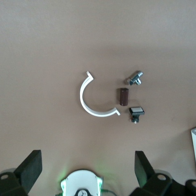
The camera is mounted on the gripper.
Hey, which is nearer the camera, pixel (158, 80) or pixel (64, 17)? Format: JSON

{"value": "pixel (64, 17)"}

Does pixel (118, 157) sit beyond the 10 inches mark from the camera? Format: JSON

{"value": true}

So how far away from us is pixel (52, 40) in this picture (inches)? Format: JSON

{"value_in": 19}

